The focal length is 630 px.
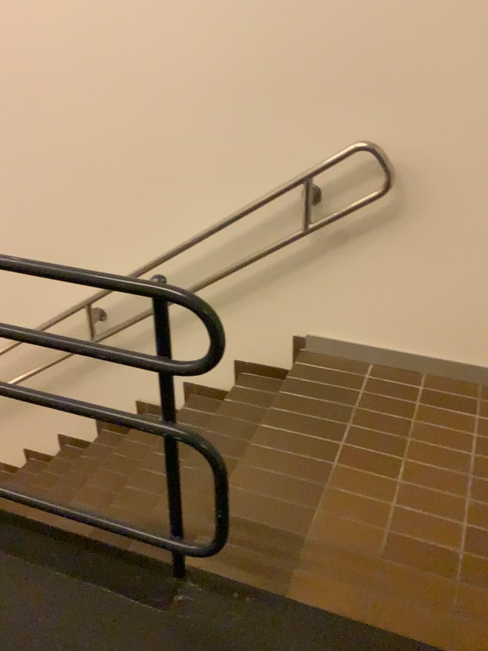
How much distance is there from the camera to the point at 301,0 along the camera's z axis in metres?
2.01

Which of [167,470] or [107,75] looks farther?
[107,75]

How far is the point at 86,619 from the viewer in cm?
161

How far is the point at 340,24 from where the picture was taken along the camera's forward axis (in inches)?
78.5

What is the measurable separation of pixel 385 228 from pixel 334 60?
1.99 ft

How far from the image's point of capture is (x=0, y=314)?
10.5ft

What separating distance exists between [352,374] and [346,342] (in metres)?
0.15

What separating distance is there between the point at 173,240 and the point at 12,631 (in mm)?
1595

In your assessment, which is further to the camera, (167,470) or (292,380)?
(292,380)

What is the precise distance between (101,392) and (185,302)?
7.26ft

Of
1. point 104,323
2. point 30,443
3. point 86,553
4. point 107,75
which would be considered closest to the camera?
point 86,553

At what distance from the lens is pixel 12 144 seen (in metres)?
2.71

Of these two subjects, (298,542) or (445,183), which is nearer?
(298,542)

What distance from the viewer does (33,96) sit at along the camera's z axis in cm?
256

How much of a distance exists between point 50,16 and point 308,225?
4.10 ft

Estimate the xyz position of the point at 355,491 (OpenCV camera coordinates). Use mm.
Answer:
(347, 515, 1982)

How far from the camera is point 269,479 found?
2.04m

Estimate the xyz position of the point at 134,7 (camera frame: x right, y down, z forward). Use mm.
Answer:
(-390, -1135, 2221)

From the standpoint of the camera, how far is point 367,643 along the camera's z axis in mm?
1562

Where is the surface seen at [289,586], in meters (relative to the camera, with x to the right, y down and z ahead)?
(0.12, 0.69, 1.69)

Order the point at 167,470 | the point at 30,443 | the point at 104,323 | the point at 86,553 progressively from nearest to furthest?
the point at 167,470
the point at 86,553
the point at 104,323
the point at 30,443

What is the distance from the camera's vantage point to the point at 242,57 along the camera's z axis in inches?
85.4

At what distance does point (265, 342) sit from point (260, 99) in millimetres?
1010
